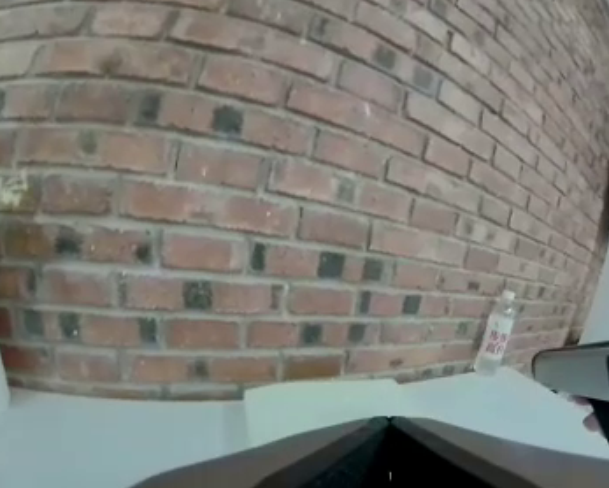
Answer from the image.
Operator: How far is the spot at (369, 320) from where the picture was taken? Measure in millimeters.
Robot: About 452 mm
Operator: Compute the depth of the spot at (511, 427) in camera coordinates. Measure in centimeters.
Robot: About 32.6 cm
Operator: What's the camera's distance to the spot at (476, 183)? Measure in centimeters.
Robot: About 47.1 cm
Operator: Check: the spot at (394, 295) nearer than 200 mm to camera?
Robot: Nope
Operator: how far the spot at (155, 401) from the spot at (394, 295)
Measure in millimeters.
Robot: About 441 mm
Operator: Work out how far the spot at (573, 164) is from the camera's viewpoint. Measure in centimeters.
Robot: About 56.0 cm
